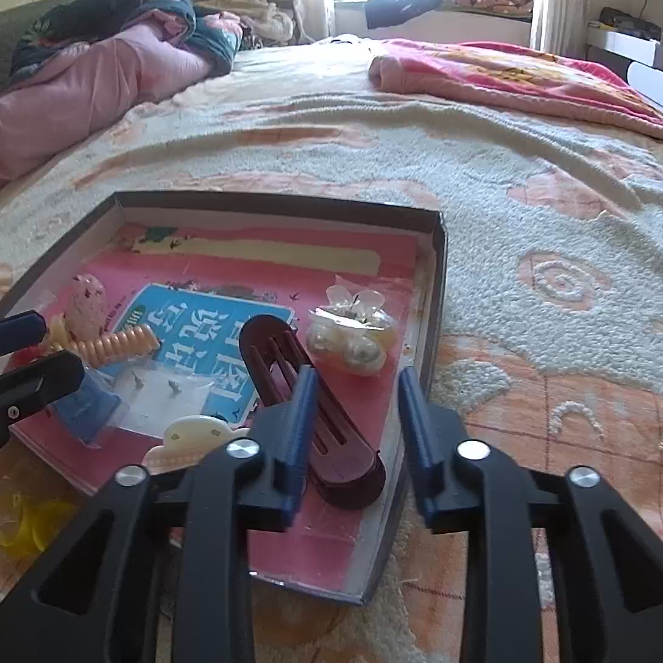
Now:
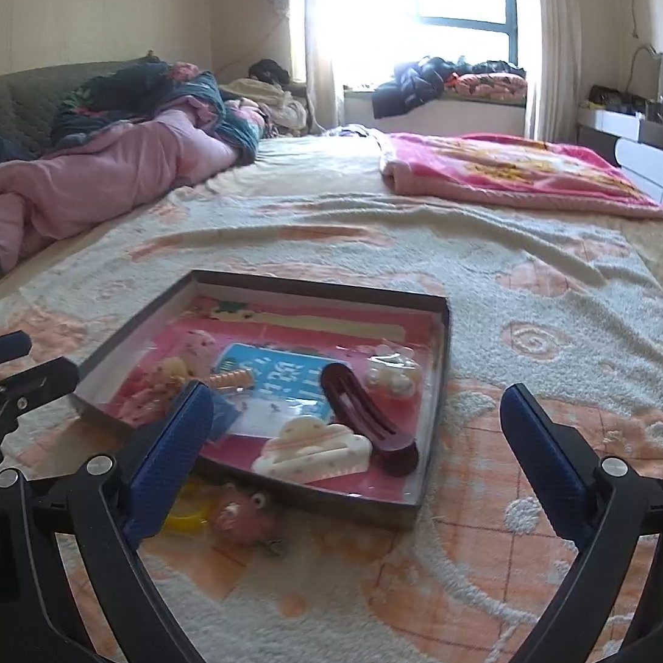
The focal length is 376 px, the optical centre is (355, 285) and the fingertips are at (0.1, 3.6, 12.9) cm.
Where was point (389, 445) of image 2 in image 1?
[331, 471]
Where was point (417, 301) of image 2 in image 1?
[399, 217]
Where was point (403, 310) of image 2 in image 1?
[380, 229]
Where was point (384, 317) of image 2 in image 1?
[352, 239]
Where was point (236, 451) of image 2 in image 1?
[112, 457]
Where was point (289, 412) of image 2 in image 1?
[192, 397]
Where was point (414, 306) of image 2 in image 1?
[395, 223]
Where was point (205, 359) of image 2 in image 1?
[90, 316]
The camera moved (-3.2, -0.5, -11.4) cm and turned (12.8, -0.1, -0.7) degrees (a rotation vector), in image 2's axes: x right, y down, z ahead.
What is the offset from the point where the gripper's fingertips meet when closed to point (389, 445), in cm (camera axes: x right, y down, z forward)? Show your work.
In image 1: (331, 471)
Lens distortion: large, but it mostly cancels out here
Without the rotation = (331, 471) rotated by (-12.8, 0.1, 0.7) degrees = (325, 590)
Parallax in y = 590 − 445 = 145 px
Pixels from centre = 590 − 285 = 305 px
Depth = (focal length × move down − pixels from centre × move ahead) / parallax = (376 × (-0.5) − 305 × (-11.4)) / 145 = (-188 − (-3477)) / 145 = 3289 / 145 = 22.7 cm
Right of the camera ≈ 2.2 cm
Down from the camera ≈ 10.4 cm
Offset = (right, down, depth) − fingertips = (2.2, 10.4, 22.7) − (0.1, 3.6, 12.9) = (2.1, 6.8, 9.8) cm
Between the fingers? no
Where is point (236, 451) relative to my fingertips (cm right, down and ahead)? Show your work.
In image 1: (112, 457)
Lens distortion: too large to triangulate
Estimated depth ≈ 23.7 cm
Right of the camera ≈ -8.5 cm
Down from the camera ≈ 11.7 cm
Offset = (right, down, depth) − fingertips = (-8.5, 11.7, 23.7) − (0.1, 3.6, 12.9) = (-8.6, 8.1, 10.8) cm
Between the fingers? no
